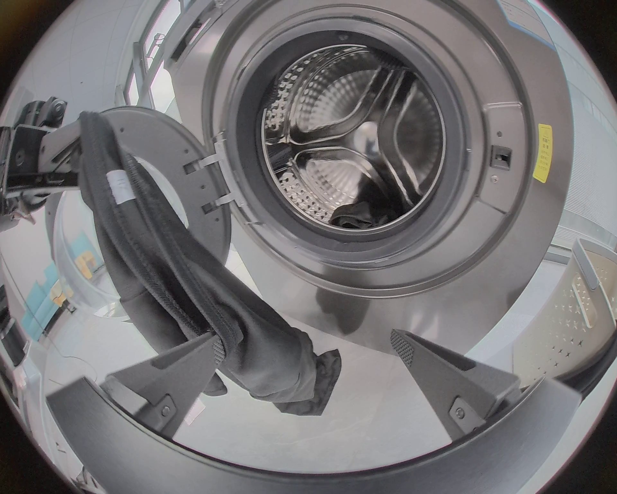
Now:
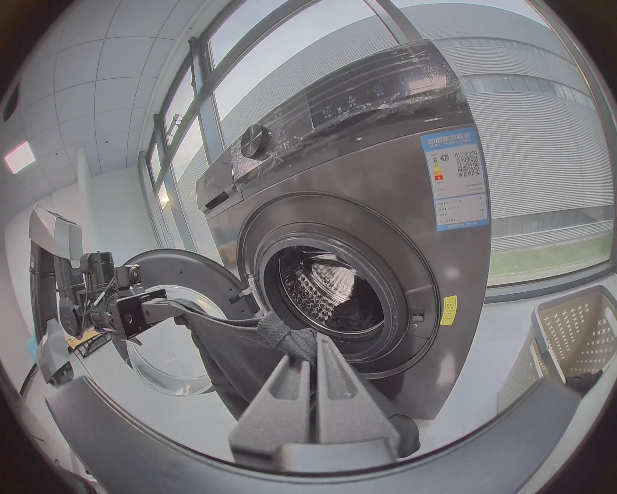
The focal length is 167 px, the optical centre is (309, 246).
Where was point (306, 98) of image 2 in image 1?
out of view
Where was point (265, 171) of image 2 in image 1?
out of view
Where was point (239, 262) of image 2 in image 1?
[204, 123]
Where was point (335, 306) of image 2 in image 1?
[334, 209]
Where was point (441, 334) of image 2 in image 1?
[529, 201]
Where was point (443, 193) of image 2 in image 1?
out of view
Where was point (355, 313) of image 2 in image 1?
[365, 213]
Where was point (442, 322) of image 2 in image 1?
[536, 174]
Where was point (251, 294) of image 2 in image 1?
[216, 164]
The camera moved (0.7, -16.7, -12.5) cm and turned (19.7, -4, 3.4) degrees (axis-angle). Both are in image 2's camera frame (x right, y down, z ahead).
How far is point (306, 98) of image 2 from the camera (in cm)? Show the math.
In image 1: out of view, so can't triangulate
Depth: about 18.7 cm
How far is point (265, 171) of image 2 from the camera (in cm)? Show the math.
In image 1: out of view, so can't triangulate
Depth: about 25.9 cm
